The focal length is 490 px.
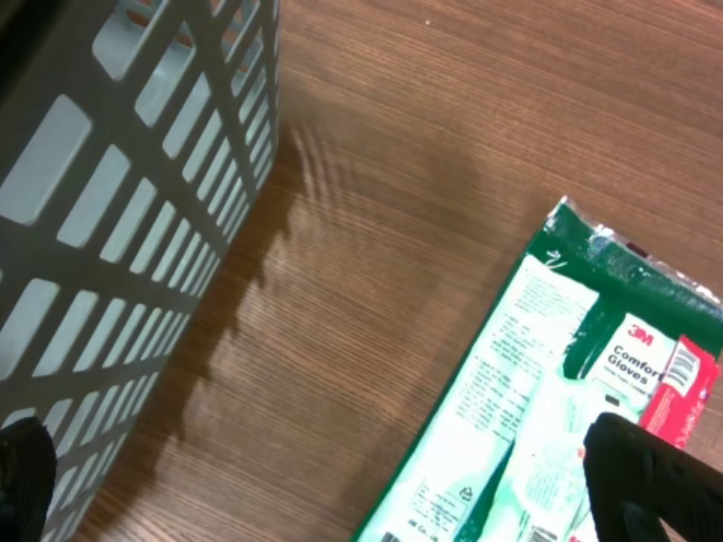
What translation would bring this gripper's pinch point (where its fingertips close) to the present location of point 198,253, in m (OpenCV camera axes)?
(-0.083, -0.044, 0.169)

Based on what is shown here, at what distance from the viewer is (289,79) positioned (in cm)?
36.1

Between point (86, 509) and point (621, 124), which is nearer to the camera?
point (86, 509)

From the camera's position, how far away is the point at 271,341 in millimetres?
324

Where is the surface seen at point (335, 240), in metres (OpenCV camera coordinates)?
(-0.019, -0.021, 0.338)

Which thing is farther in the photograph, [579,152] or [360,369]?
[579,152]

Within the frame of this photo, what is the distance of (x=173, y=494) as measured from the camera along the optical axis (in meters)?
0.303

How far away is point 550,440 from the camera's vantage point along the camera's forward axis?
283 millimetres

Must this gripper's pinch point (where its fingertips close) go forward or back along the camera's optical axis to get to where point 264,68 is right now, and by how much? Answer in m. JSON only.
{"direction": "forward", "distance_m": 0.139}

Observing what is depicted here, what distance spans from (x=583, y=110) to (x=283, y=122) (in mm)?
219

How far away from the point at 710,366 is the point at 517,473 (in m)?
0.146

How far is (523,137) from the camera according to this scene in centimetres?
35.9

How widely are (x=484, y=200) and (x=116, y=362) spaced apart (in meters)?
0.255

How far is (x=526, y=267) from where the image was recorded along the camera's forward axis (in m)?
0.336

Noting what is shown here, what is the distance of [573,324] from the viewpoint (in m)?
0.324

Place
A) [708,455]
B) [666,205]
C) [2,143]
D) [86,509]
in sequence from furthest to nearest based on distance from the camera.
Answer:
[666,205] → [708,455] → [86,509] → [2,143]

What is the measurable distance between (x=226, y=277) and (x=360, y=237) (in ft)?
0.316

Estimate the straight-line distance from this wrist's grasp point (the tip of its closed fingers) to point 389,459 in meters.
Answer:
0.236

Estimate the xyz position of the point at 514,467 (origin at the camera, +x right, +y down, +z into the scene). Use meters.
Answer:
(0.089, 0.115, 0.289)

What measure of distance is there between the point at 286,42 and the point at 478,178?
0.577ft

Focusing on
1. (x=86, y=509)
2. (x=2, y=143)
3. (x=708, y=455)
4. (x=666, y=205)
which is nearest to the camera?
(x=2, y=143)

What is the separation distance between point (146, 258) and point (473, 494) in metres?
0.234

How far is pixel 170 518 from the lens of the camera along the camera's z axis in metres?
0.300

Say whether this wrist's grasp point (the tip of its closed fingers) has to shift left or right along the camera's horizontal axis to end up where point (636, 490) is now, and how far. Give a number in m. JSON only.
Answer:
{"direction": "right", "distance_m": 0.052}

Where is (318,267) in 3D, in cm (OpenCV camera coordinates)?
(-3.0, -0.3, 33.4)

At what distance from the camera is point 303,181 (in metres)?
0.345

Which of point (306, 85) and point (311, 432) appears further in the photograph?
point (306, 85)
